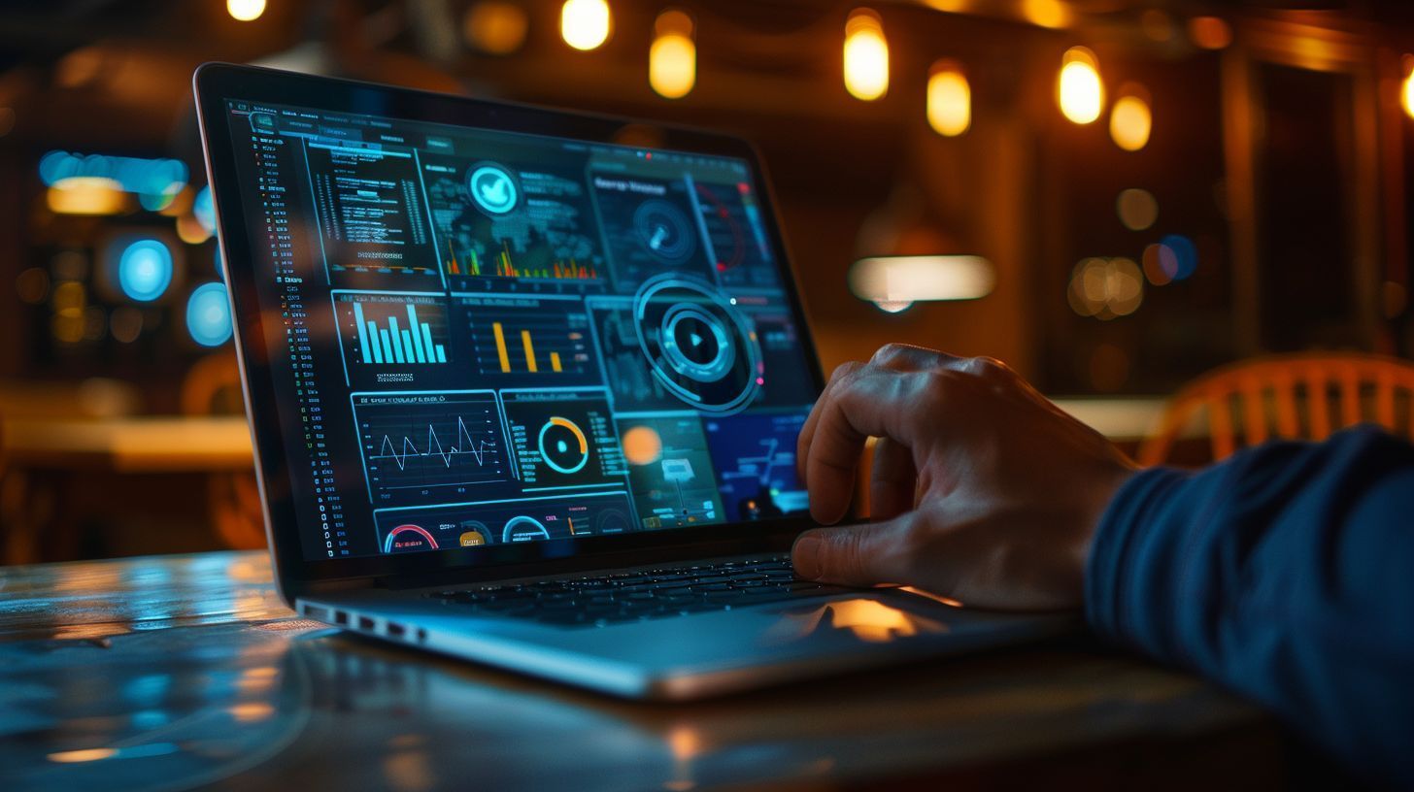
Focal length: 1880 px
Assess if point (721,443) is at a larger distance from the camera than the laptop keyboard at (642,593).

yes

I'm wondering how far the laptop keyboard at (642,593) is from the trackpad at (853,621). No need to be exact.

Roughly 0.13 m.

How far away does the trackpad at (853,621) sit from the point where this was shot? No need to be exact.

Estimated at 0.82 m.

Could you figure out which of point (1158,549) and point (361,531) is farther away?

Point (361,531) is farther.

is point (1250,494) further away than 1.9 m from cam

no

